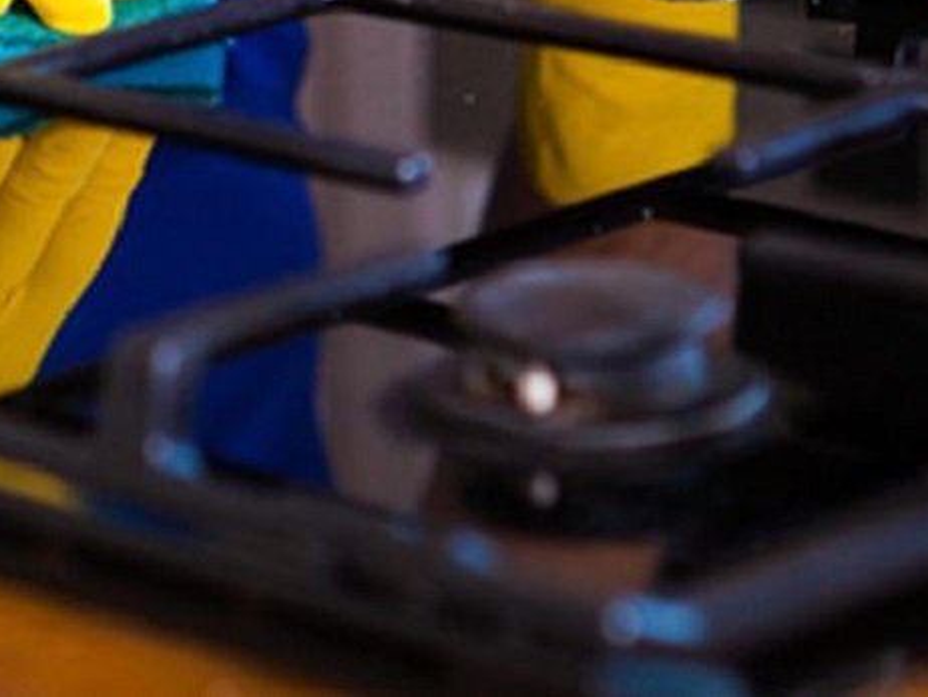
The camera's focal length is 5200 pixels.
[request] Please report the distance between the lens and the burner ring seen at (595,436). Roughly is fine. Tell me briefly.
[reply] The depth is 39 inches.
